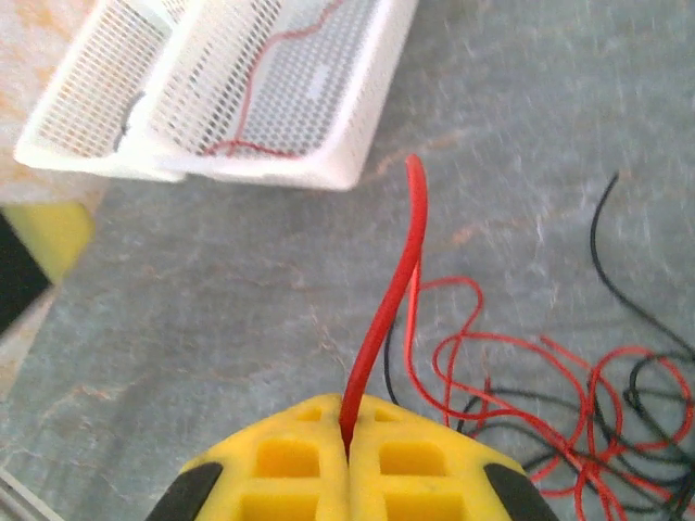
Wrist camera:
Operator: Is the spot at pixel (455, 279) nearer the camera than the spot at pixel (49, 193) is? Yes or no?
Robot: yes
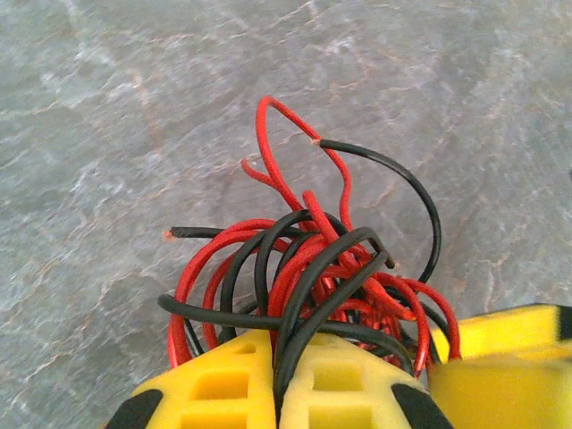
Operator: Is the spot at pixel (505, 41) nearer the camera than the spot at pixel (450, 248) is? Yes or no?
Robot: no
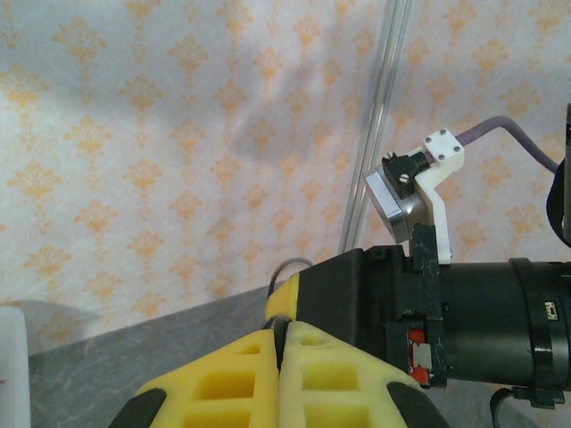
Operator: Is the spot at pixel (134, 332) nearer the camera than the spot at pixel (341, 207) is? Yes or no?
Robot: yes
